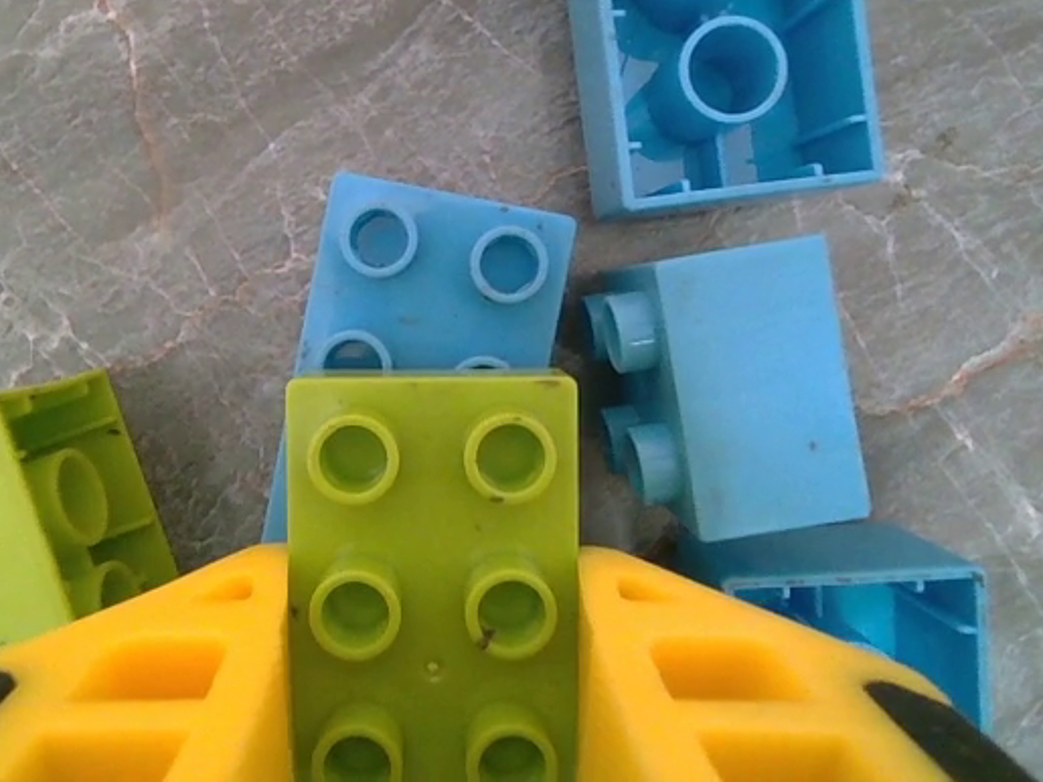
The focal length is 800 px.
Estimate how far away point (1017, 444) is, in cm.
11.8
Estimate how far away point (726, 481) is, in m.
0.09
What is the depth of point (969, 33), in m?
0.12
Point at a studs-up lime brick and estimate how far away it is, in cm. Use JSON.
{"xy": [430, 483], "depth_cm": 8.3}
